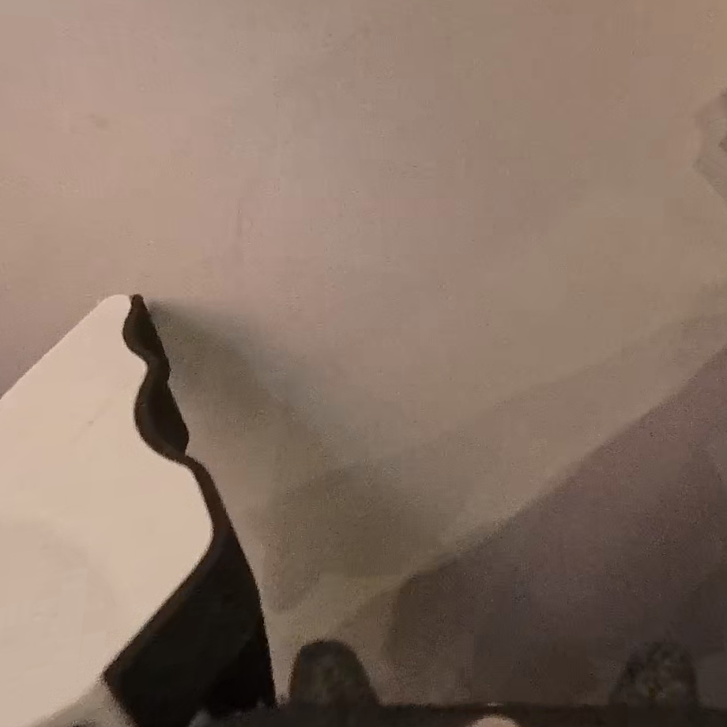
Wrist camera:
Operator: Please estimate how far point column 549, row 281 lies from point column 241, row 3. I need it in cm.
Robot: Somewhere around 9.0 cm.
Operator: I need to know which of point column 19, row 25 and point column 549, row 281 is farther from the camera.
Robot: Point column 19, row 25, it's more distant.
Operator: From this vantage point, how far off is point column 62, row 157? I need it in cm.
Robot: Its depth is about 14.9 cm.
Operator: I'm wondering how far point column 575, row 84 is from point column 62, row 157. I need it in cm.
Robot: The distance is about 11.0 cm.
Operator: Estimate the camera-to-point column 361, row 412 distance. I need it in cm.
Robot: 13.5 cm, roughly.
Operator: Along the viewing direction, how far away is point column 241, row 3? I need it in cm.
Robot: That's 14.1 cm.
